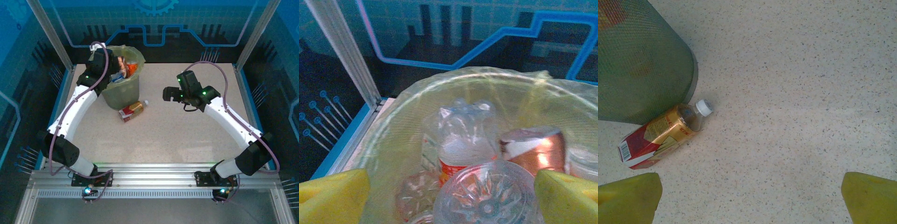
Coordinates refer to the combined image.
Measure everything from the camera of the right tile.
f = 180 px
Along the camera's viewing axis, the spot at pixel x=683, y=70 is 34.5cm out.
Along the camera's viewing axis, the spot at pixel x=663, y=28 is 28.9cm out.
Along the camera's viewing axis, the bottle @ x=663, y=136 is 31.1cm out.
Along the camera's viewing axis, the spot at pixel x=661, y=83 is 29.4cm out.
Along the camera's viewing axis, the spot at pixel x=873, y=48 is 30.5cm out.
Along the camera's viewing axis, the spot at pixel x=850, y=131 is 28.8cm out.
